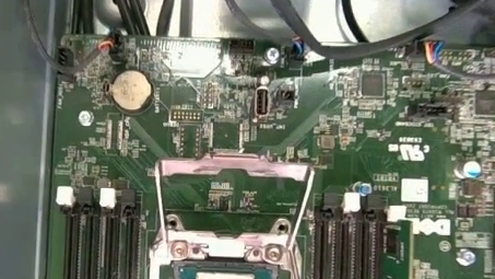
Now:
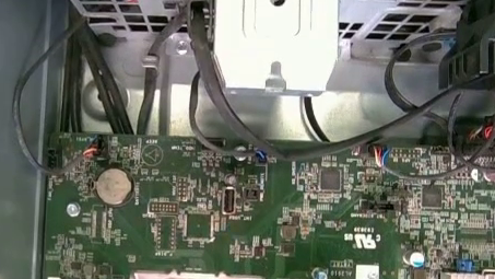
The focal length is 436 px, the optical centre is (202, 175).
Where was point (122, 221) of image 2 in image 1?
[141, 131]
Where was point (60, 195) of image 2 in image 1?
[71, 102]
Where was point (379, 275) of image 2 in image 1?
[428, 190]
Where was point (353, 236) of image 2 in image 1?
[398, 147]
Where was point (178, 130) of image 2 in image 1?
[202, 35]
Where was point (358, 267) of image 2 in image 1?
[405, 181]
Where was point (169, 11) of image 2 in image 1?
out of view
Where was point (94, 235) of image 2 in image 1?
[109, 147]
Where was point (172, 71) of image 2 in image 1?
out of view
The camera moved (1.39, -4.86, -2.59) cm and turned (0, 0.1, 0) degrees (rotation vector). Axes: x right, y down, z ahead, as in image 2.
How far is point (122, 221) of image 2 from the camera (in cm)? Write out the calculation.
Same point in image 1: (141, 131)
Lens distortion: small
Corrected for the turn = (141, 131) rotated by (0, -0.1, 0) degrees = (140, 131)
Parallax in y = 131 - 221 = -90 px
Pixels from centre = 131 - 175 = -44 px
Depth = (focal length * move down - pixels from centre * move ahead) / parallax = (436 * (-4.86) - (-44) * (-2.59)) / (-90) = (-2118.96 - 113.96) / (-90) = -2232.92 / (-90) = 24.8 cm
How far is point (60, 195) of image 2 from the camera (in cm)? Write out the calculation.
Same point in image 1: (71, 102)
Lens distortion: small
Corrected for the turn = (71, 102) rotated by (0, -0.1, 0) degrees = (70, 102)
Parallax in y = 102 - 195 = -93 px
Pixels from centre = 102 - 175 = -73 px
Depth = (focal length * move down - pixels from centre * move ahead) / parallax = (436 * (-4.86) - (-73) * (-2.59)) / (-93) = (-2118.96 - 189.07) / (-93) = -2308.03 / (-93) = 24.8 cm
